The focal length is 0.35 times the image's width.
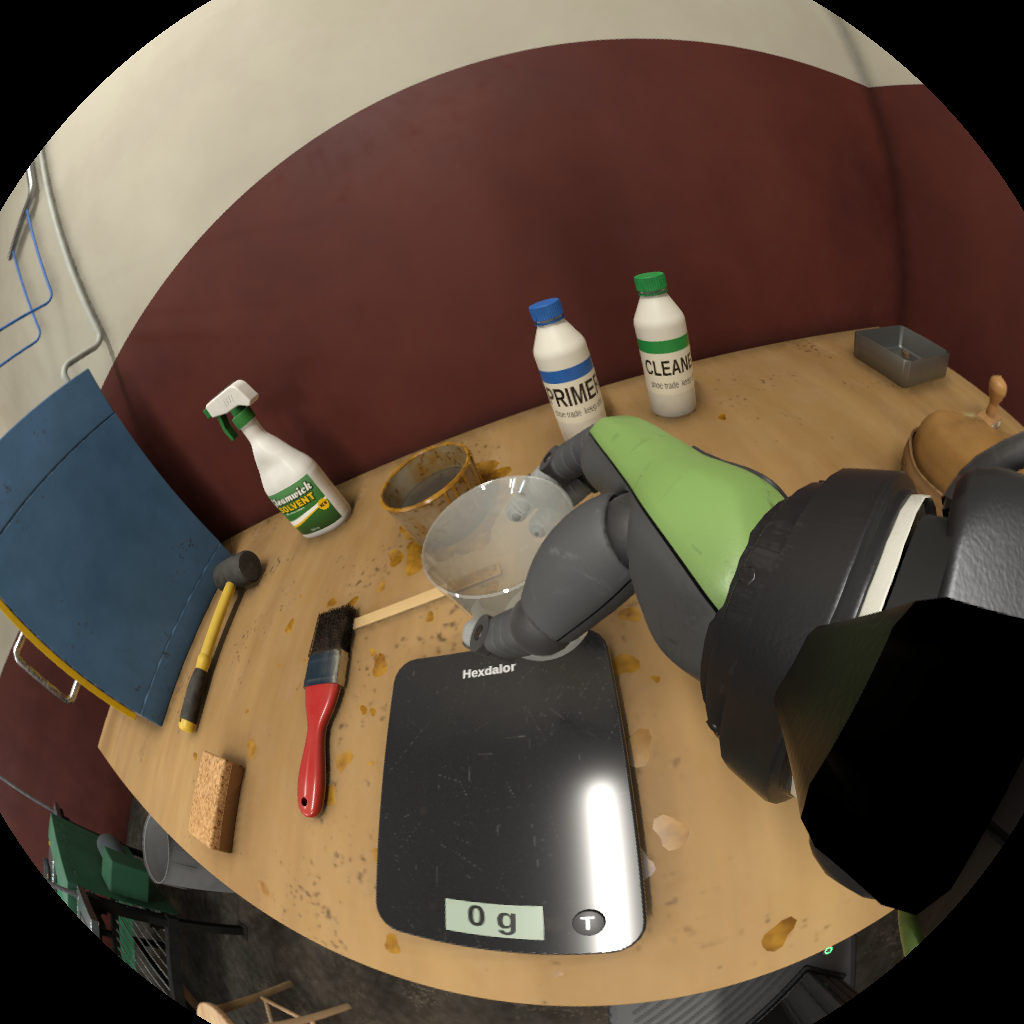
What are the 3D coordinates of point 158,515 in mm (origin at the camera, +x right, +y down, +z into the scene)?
(-665, 7, 439)

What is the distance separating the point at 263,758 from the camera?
0.244 m

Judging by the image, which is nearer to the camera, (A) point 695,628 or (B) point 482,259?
(A) point 695,628

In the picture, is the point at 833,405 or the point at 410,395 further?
the point at 410,395

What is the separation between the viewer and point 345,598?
14.89 inches

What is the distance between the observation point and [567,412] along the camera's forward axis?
389mm

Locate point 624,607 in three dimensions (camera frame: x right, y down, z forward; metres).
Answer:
(0.085, 0.072, 0.254)

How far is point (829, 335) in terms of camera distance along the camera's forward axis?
0.408 meters

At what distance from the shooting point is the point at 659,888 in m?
0.106

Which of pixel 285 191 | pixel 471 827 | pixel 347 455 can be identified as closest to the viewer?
pixel 471 827

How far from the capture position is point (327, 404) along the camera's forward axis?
1.689ft

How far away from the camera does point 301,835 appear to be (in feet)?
0.581

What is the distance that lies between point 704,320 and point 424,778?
637mm

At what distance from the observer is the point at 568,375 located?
1.166 feet

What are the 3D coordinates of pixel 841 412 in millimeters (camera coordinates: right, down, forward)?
(396, -120, 289)

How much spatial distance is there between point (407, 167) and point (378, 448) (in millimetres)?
447

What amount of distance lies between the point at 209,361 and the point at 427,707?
25.58 inches

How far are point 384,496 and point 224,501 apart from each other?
57.7 centimetres

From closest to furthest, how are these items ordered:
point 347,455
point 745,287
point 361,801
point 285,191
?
point 361,801
point 285,191
point 745,287
point 347,455

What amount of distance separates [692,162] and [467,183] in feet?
1.015

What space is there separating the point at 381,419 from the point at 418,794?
0.516m

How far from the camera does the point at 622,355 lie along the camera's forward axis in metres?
0.482

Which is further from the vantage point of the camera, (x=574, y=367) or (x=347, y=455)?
(x=347, y=455)
